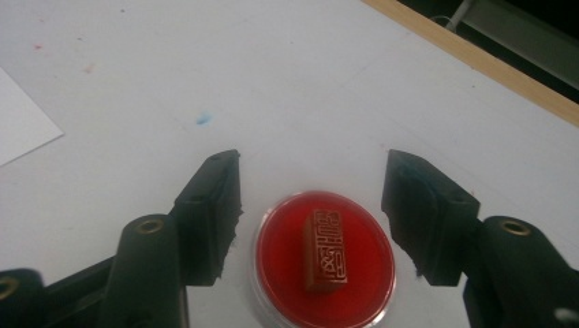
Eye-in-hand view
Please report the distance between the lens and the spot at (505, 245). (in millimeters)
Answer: About 62 mm.
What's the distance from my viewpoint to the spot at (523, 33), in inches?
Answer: About 49.7 in.
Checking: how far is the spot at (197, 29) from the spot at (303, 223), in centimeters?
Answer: About 21.0 cm.
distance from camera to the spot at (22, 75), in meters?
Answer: About 0.204 m.
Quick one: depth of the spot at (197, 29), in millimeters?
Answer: About 270 mm.
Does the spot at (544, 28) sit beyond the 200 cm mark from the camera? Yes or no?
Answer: No.
